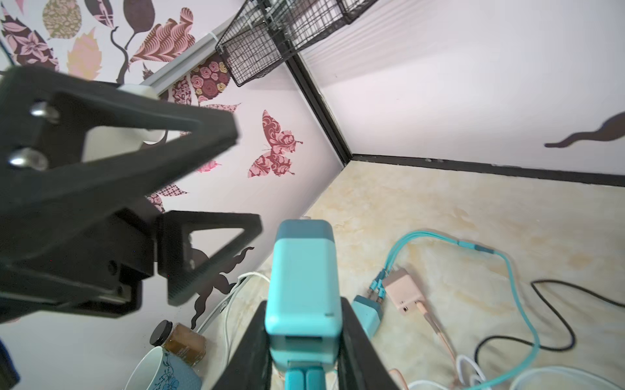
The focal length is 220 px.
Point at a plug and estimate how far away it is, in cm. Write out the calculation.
Position in the image: (404, 294)
Edge pixels: (390, 299), (415, 283)
Apparent size = √((415 − 390)² + (299 − 283)²) = 30 px
True size ≈ 4.2 cm
Depth = focal length × true size / apparent size = 220 × 4.2 / 30 = 30.8 cm
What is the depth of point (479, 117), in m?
0.388
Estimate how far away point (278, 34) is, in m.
0.547
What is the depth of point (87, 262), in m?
0.094
